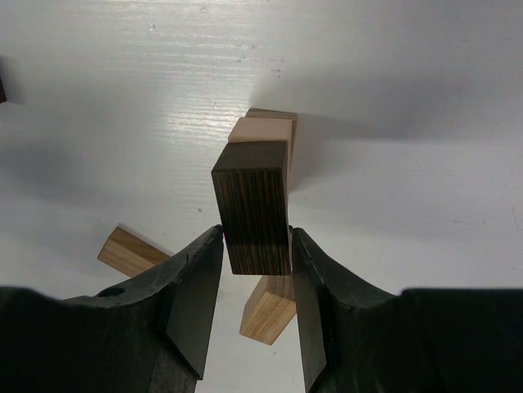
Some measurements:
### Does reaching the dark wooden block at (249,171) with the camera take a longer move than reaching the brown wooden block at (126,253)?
no

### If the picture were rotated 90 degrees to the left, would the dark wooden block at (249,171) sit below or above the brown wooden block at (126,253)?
above

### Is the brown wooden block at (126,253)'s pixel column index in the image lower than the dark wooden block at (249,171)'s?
yes

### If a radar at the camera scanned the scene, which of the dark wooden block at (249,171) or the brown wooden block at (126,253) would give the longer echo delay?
the brown wooden block

